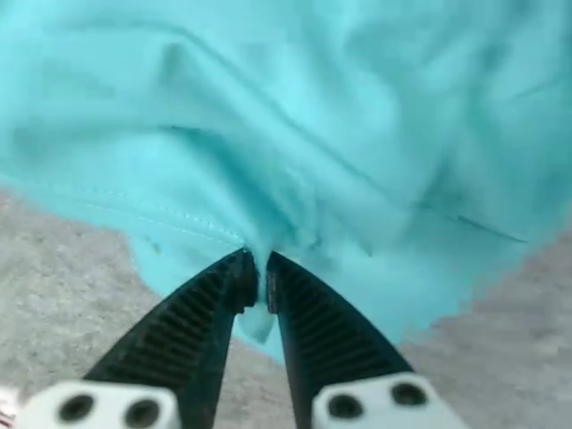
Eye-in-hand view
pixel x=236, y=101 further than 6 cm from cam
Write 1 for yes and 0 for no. 1
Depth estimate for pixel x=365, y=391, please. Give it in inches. 3.0 in or so.
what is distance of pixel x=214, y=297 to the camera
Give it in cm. Maybe 10.7 cm.
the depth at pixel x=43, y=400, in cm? About 7.2 cm from the camera.
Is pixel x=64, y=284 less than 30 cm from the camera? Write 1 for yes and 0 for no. 1
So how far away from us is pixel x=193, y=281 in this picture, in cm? The camera is 11.1 cm from pixel x=193, y=281.
